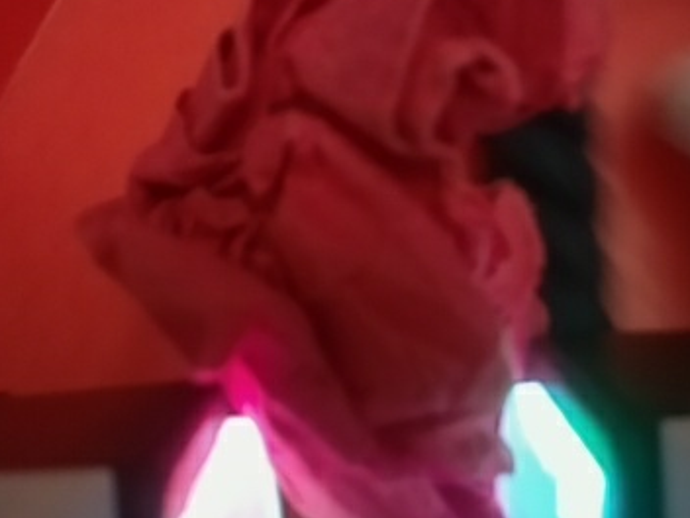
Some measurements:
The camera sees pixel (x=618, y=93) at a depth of ten centimetres.
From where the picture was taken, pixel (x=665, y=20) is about ten centimetres away.
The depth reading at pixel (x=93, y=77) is eleven centimetres.
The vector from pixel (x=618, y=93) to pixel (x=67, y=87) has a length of nine centimetres.
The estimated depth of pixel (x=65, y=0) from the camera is eleven centimetres.
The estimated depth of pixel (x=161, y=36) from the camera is eleven centimetres.
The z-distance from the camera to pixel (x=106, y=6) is eleven centimetres.
